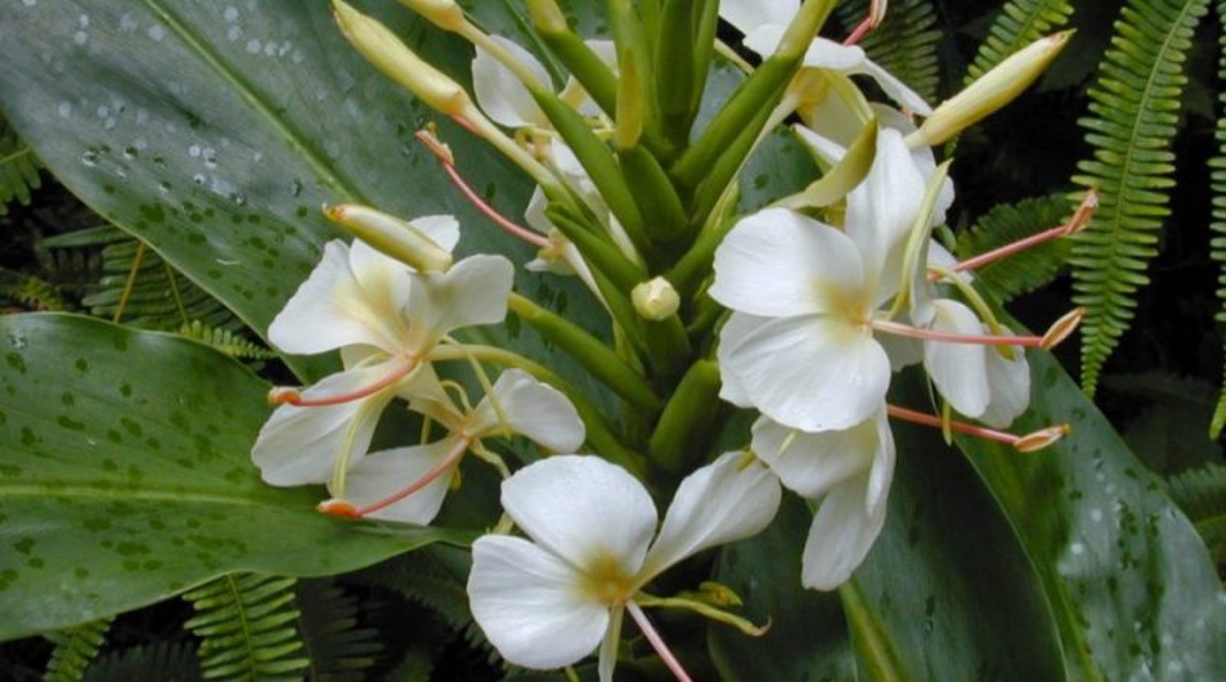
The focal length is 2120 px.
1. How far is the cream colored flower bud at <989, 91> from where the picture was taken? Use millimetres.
~573 millimetres
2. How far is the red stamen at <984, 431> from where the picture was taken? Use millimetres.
~563 millimetres
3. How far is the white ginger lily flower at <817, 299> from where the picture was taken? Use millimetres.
~529 millimetres
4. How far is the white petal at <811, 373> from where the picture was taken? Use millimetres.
~521 millimetres
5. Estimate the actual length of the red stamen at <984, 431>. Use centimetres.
~4.7 centimetres
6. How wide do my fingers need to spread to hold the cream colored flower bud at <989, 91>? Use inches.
~0.4 inches
